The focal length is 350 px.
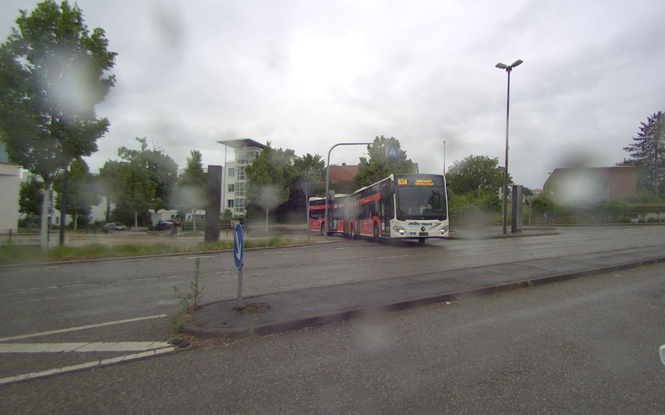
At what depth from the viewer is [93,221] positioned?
73363mm

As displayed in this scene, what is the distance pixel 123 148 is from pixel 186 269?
194ft

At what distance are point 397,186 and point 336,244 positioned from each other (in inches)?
140

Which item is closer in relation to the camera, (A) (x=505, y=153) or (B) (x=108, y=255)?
(B) (x=108, y=255)

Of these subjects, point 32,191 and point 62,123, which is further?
point 32,191

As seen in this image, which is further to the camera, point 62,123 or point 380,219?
point 380,219

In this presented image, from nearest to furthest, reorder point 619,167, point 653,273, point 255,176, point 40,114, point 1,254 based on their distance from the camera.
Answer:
point 653,273, point 1,254, point 40,114, point 255,176, point 619,167

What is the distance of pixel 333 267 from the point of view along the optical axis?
8680 mm

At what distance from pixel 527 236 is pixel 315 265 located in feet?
45.6

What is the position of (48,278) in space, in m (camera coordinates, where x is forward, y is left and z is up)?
(7.33, 5.86, -1.40)

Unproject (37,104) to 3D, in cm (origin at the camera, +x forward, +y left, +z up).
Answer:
(1056, 877, 293)

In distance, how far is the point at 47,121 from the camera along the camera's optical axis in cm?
1188

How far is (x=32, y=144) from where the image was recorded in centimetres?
1120

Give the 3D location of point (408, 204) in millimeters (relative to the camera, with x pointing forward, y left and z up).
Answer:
(15070, -3259, 107)

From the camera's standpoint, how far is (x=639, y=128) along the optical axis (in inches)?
2652

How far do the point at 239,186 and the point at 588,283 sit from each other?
72.1 meters

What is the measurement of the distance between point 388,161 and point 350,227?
22.9 meters

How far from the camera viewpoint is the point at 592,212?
39344 millimetres

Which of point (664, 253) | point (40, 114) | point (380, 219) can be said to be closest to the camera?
point (664, 253)

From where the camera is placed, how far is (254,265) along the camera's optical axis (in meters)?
9.04

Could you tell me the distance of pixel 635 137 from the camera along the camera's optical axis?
222 ft

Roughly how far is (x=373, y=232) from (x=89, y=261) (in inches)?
464

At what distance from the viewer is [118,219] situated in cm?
6351
